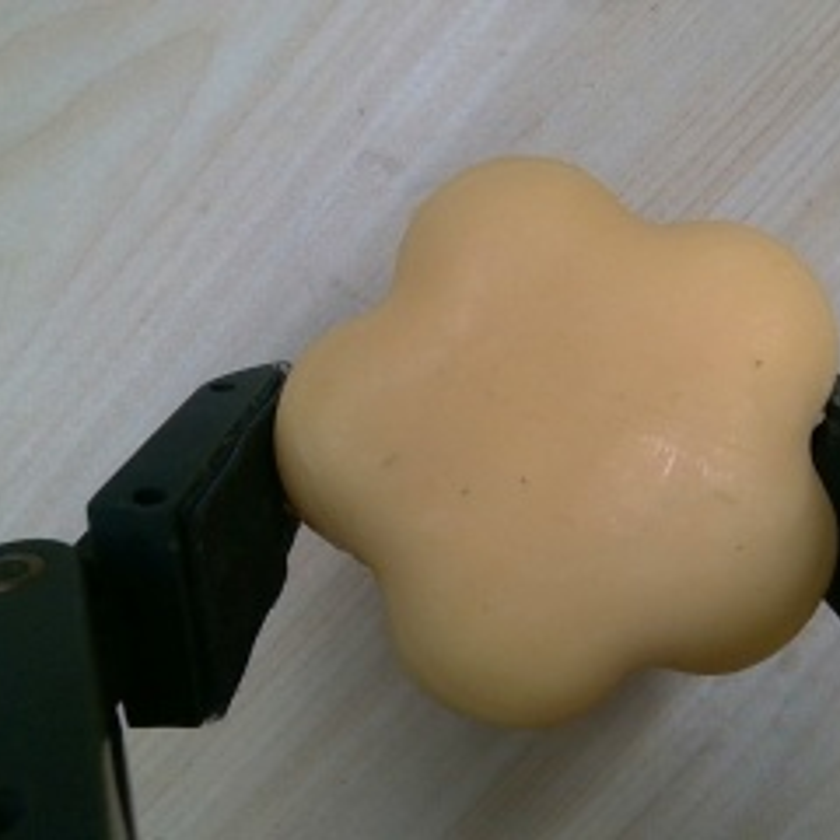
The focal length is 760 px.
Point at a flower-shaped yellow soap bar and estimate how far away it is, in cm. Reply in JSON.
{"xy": [547, 421], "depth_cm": 7.8}
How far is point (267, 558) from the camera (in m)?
0.09
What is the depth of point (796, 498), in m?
0.08
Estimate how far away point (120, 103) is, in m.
0.14
